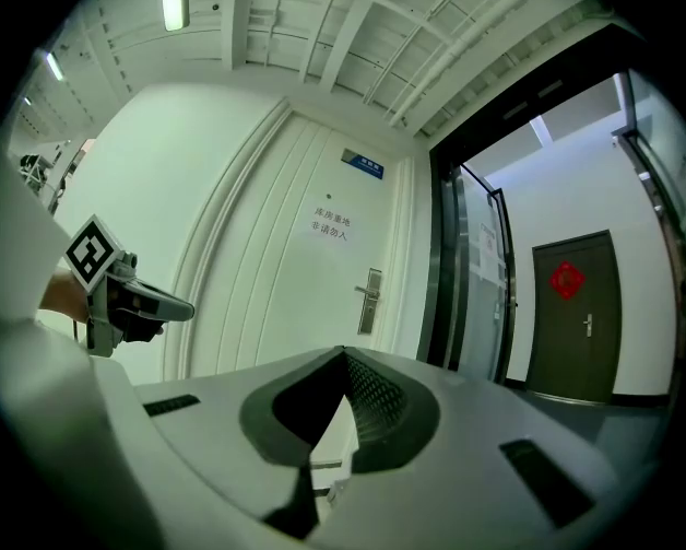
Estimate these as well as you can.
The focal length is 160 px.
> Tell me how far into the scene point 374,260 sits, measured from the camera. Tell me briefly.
From the viewpoint of this photo, point 374,260 is 86.7 centimeters away.
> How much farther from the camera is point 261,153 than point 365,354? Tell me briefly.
Along the optical axis, point 261,153 is offset behind point 365,354 by 60.2 centimeters.
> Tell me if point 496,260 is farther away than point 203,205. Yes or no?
Yes.
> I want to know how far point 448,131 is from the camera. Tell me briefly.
From the viewpoint of this photo, point 448,131 is 102.3 centimeters away.
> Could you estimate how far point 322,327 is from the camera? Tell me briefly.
Point 322,327 has a depth from the camera of 73.1 centimeters.
